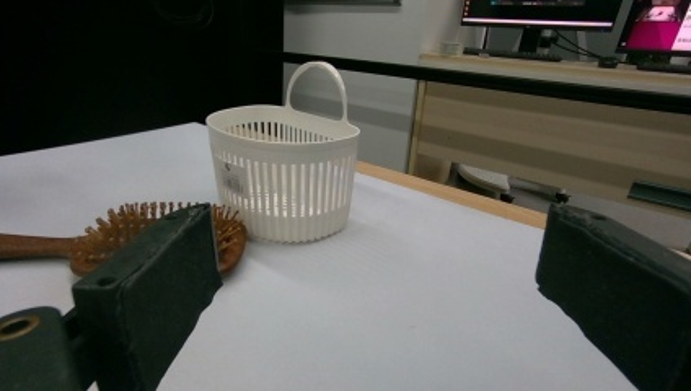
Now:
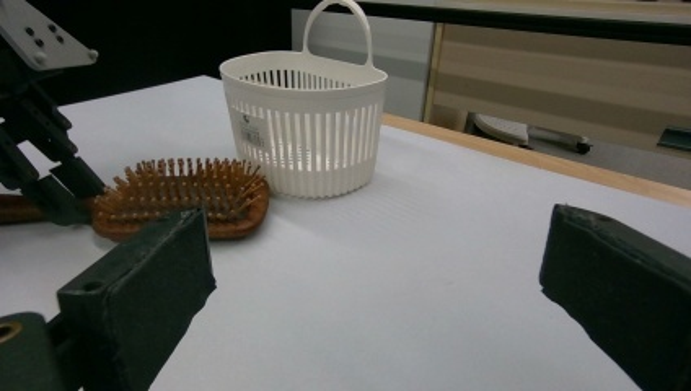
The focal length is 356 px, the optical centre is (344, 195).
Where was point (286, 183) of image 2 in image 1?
[262, 227]
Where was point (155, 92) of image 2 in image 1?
[146, 137]
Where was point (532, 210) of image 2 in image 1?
[496, 258]
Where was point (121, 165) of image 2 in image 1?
[105, 207]
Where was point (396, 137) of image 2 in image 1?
[373, 186]
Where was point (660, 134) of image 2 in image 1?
[630, 187]
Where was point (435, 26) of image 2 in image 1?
[418, 83]
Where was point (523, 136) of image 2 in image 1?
[505, 186]
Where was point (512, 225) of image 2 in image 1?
[476, 272]
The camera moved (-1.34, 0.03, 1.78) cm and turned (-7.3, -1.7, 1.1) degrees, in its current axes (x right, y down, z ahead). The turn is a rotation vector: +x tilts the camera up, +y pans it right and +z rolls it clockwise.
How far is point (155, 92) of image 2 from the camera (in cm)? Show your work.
In image 1: (146, 137)
Lens distortion: small
Without the rotation = (146, 137) rotated by (7.3, 1.7, -1.1) degrees = (153, 94)
Parallax in x = 153 − 155 = -2 px, too small to triangulate
Depth ≈ 58.7 cm
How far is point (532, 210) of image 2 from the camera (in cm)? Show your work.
In image 1: (496, 258)
Lens distortion: small
Without the rotation = (496, 258) rotated by (7.3, 1.7, -1.1) degrees = (507, 210)
Parallax in x = 507 − 532 = -25 px
Pixels from centre = 507 − 344 = 163 px
Depth = (focal length × move right − pixels from centre × move ahead) ÷ parallax = (356 × (-1.34) − 163 × 1.78) ÷ (-25) = (-477.04 − 290.14) ÷ (-25) = -767.18 ÷ (-25) = 30.7 cm
